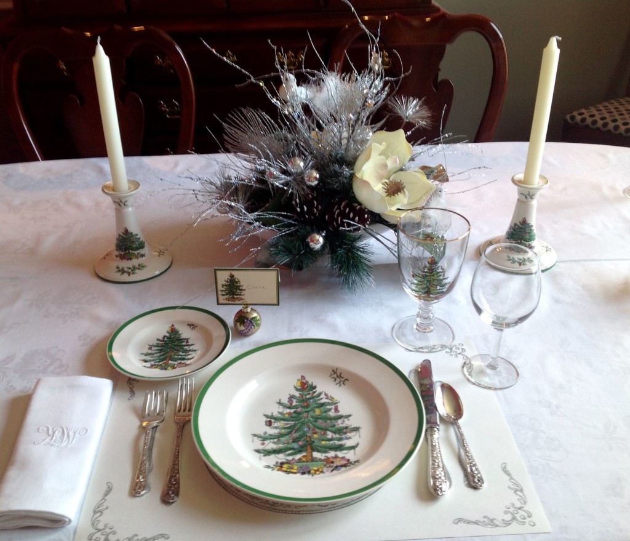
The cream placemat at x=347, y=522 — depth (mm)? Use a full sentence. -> The z-distance from the camera to the cream placemat at x=347, y=522 is 943 mm.
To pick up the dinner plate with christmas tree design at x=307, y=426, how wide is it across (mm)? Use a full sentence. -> Edge to edge, the dinner plate with christmas tree design at x=307, y=426 spans 271 mm.
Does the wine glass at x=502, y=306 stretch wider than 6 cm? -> Yes
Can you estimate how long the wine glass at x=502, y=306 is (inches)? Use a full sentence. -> The length of the wine glass at x=502, y=306 is about 7.1 in.
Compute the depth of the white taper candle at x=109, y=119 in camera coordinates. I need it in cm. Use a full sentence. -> The camera is separated from the white taper candle at x=109, y=119 by 127.4 cm.
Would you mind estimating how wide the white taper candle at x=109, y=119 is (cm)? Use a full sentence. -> Width-wise, the white taper candle at x=109, y=119 comes in at 2.2 cm.
